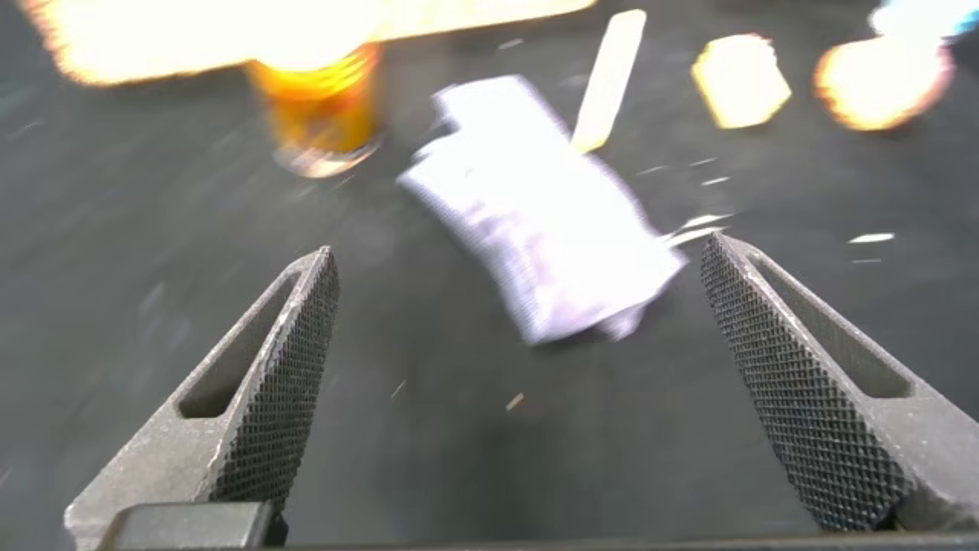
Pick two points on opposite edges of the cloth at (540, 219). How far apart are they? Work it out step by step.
Real span ≈ 20.8 cm
Edge pixels: (439, 92), (631, 333)
Span in pixels = √((631 − 439)² + (333 − 92)²) = 308 px
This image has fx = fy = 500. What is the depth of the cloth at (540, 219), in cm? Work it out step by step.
Distance = focal length × real span / span in pixels = 500 × 20.8 / 308 = 33.8 cm
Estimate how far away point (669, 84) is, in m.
0.404
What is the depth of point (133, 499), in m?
0.064
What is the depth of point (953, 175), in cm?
41.4
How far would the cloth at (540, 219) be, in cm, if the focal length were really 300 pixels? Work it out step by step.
Distance = focal length × real span / span in pixels = 300 × 20.8 / 308 = 20.3 cm
